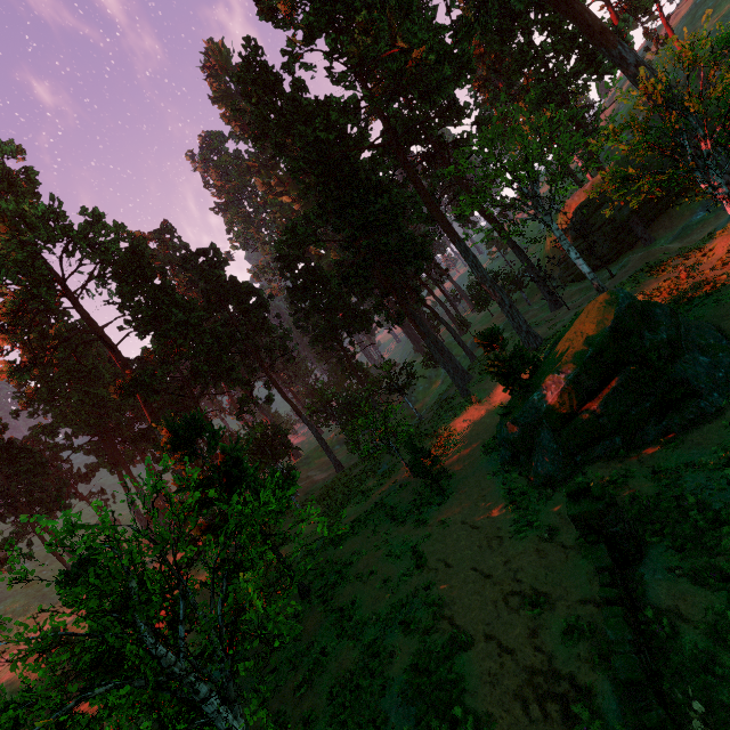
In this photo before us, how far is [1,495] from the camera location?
39.5 metres

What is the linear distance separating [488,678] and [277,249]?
1509 inches

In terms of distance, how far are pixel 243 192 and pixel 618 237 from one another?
64.4 m

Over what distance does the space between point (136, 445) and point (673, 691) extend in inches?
2067

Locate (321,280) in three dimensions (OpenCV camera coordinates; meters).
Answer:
(-4.66, -9.02, 38.75)

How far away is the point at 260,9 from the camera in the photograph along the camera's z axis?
24875 mm

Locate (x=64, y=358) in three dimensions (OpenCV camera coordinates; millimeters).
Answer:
(-34790, -726, 42250)

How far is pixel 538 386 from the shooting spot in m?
15.4

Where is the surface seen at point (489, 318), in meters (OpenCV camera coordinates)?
(18.85, -6.97, 55.09)

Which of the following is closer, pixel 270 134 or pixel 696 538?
pixel 696 538

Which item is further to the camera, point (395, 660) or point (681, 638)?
point (395, 660)

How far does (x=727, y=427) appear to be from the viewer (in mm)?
12117

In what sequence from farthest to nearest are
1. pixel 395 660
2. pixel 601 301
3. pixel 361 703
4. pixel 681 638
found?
1. pixel 601 301
2. pixel 395 660
3. pixel 361 703
4. pixel 681 638

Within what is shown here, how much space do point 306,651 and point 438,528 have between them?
304 inches

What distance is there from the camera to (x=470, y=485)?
19.4m

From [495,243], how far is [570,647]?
7276 cm

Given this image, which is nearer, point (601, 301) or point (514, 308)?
point (601, 301)

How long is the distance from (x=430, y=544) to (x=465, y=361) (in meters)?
31.8

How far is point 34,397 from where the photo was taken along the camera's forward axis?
1639 inches

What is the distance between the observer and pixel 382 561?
18047 mm

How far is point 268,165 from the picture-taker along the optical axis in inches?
2579

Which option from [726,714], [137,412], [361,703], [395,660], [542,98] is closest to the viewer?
[726,714]

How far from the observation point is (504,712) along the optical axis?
9.15 meters
